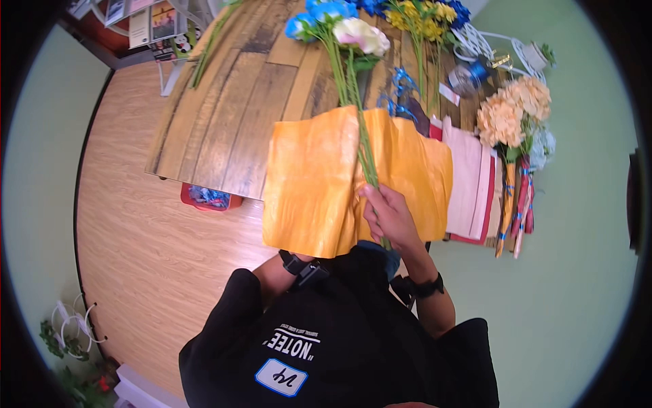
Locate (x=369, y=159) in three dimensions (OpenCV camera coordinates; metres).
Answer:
(0.079, -0.075, 0.358)

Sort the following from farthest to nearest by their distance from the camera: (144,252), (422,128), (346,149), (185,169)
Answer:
(144,252), (422,128), (185,169), (346,149)

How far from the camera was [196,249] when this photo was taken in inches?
41.79

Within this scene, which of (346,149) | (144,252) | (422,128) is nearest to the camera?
(346,149)

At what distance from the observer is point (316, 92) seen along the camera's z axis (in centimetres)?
41.9

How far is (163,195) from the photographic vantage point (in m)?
1.020

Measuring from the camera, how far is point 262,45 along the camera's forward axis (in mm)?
406

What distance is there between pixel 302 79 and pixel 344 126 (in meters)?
0.183

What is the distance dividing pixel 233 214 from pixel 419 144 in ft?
3.325

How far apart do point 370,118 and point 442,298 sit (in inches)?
14.48

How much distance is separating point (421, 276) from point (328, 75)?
466 mm

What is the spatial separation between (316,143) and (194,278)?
3.900 feet

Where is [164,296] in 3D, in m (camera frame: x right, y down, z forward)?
(-1.071, 0.635, 0.989)

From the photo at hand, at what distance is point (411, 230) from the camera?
32.0cm

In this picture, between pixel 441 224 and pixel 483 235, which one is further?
pixel 483 235

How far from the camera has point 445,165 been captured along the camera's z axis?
0.397 meters

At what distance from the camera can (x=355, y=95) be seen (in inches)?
14.26

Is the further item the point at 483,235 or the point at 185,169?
the point at 483,235

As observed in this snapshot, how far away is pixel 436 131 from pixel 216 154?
499mm

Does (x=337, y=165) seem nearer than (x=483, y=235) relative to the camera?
Yes

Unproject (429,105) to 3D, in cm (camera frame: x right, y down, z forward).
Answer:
(27.2, -24.7, 45.0)

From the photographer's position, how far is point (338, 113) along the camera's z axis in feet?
1.173

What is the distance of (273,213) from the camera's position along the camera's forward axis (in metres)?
0.397
